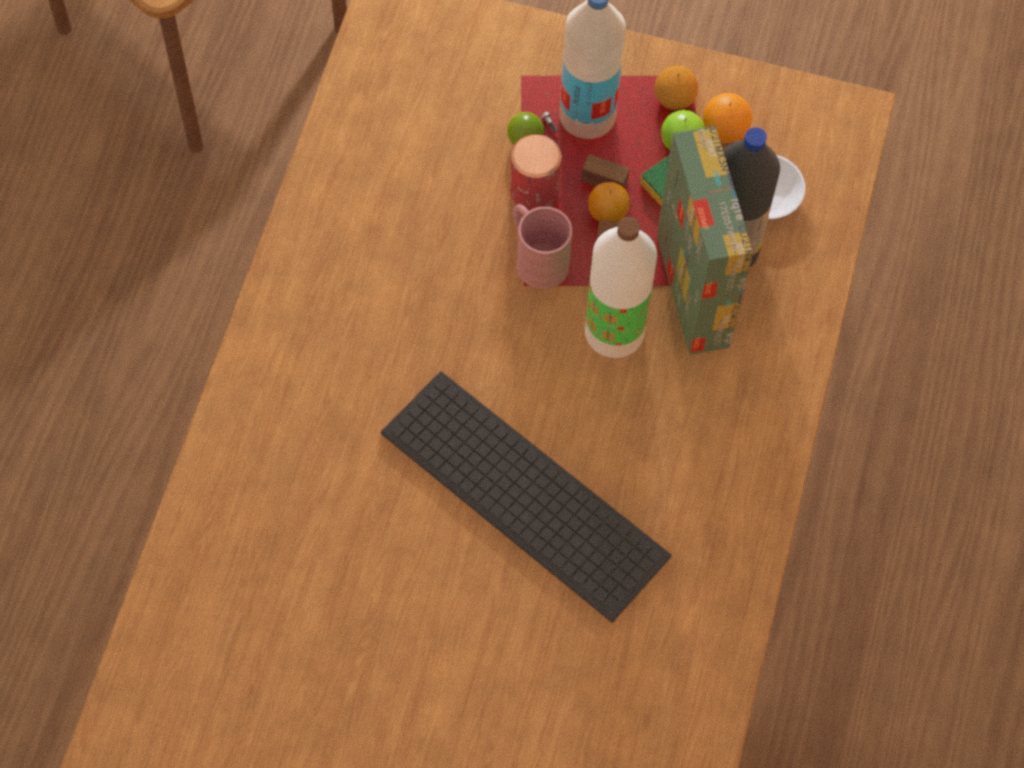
**What's the overall length of the keyboard (metres)?**
0.43

**Set the gripper width for the keyboard: how wide is it (metres)?**
0.13

**What's the grasp width for the can (metres)?**
0.07

**Longest visible extent of the can (metres)?**
0.11

